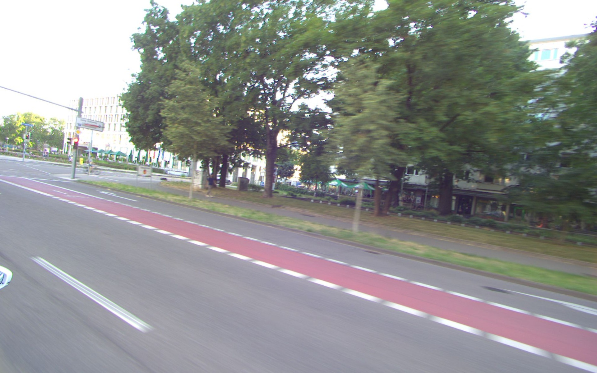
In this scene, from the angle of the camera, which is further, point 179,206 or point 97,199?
point 179,206

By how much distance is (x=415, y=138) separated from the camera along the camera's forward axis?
44.0ft

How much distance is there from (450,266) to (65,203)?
12.9 metres

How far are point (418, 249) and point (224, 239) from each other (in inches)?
271

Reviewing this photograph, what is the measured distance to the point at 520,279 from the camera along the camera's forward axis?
8.07 meters

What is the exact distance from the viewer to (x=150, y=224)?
9.06m

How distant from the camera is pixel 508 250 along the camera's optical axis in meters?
12.9

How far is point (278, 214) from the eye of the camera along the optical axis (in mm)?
16927

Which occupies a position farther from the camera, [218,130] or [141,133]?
[141,133]

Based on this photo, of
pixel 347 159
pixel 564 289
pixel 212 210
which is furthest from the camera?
pixel 212 210

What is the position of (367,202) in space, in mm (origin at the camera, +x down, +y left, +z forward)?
(875, -8153, 36703)

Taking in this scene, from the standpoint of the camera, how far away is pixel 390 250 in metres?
9.98

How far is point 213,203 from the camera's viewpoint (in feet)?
59.4

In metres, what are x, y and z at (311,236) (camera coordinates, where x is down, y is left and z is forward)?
(1.50, -0.42, 11.49)

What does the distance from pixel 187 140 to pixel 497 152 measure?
1734cm

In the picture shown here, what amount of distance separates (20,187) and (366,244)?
1518 centimetres

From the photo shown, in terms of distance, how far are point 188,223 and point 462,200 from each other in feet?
179

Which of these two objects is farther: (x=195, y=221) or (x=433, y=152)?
(x=433, y=152)

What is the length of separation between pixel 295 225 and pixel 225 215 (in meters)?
3.35

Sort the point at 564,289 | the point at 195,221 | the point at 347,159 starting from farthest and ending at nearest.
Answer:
the point at 347,159, the point at 195,221, the point at 564,289

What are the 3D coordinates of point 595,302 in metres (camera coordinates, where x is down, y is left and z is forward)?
(2.39, -6.81, 7.07)

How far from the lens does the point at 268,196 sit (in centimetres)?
2382

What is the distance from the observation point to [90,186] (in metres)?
21.1
